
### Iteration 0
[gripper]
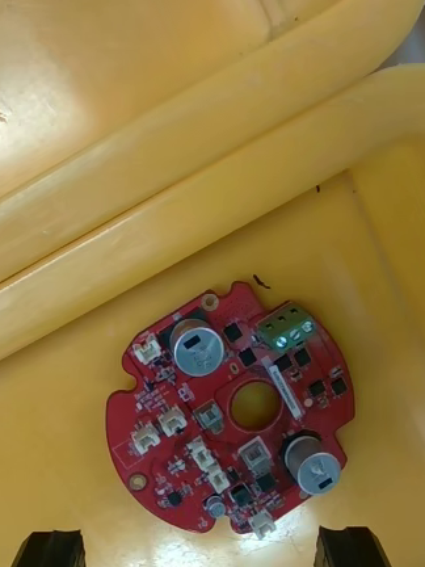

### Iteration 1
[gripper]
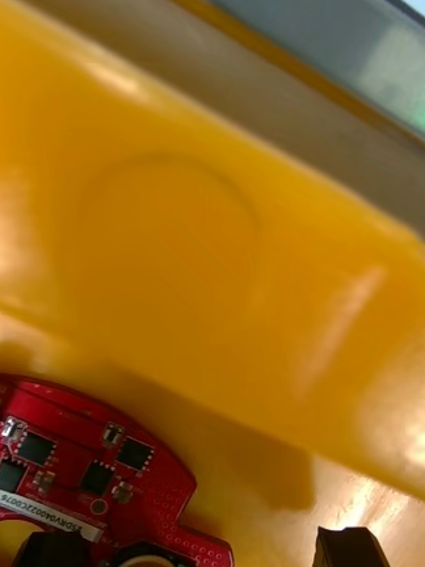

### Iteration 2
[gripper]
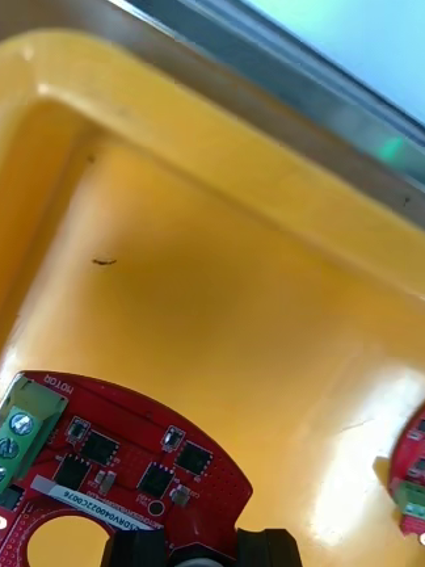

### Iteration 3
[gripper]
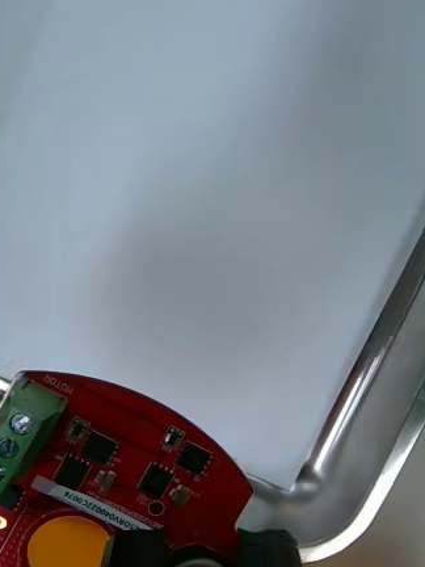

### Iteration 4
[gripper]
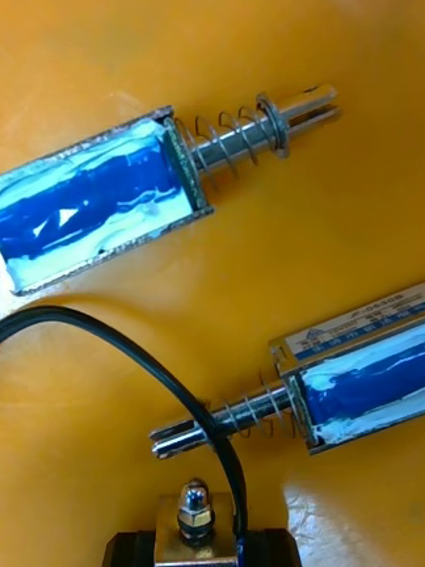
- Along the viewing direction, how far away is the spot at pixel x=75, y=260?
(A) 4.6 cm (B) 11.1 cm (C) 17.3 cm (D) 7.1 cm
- (D) 7.1 cm
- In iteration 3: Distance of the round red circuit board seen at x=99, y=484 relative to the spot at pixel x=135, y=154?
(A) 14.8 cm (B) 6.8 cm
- (A) 14.8 cm
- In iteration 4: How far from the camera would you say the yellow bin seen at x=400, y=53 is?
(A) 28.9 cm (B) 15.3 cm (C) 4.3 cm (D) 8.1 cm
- (D) 8.1 cm
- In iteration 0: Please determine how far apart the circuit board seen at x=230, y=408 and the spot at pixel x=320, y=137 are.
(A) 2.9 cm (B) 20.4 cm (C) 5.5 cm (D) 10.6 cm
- (D) 10.6 cm
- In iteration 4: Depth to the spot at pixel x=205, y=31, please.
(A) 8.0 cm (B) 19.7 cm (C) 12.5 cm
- (A) 8.0 cm
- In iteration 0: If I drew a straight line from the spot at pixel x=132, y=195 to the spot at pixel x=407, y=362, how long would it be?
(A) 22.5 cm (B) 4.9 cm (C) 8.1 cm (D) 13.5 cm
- (D) 13.5 cm
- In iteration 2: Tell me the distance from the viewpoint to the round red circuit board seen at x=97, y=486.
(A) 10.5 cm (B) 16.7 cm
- (A) 10.5 cm
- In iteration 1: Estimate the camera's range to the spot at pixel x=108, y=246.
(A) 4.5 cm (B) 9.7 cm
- (B) 9.7 cm
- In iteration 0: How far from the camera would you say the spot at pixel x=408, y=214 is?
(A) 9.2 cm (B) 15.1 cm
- (B) 15.1 cm
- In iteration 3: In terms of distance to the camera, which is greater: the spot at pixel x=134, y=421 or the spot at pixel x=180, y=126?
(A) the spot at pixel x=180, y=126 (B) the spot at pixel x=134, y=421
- (A) the spot at pixel x=180, y=126
